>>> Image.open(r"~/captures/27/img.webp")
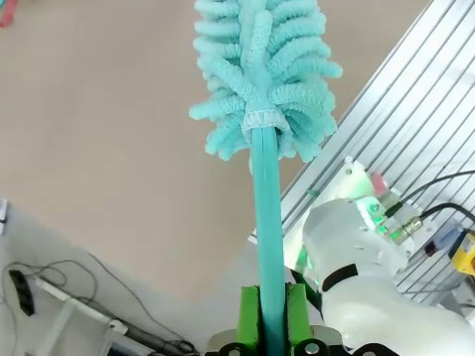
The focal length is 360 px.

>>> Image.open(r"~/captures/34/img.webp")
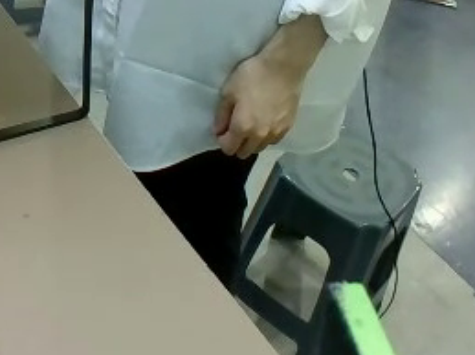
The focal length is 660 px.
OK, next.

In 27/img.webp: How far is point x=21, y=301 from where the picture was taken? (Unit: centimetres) 188.5
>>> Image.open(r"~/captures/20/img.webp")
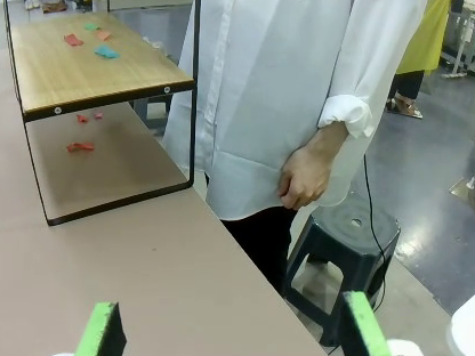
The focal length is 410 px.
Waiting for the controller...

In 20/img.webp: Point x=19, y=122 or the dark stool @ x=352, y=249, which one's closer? point x=19, y=122
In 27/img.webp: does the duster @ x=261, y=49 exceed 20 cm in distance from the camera No.
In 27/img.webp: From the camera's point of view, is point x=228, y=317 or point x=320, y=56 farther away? point x=228, y=317
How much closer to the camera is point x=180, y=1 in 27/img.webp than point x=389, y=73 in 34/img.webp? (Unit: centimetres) 209.8
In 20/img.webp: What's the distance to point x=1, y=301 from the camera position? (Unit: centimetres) 38.3
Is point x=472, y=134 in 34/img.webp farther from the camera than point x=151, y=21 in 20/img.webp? No.
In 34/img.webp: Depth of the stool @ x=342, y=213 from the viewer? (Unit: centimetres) 125.7
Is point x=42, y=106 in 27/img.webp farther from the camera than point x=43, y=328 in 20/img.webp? Yes.
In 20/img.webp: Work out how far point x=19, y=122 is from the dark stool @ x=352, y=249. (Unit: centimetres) 96.7
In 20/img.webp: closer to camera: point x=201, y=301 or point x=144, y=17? point x=201, y=301
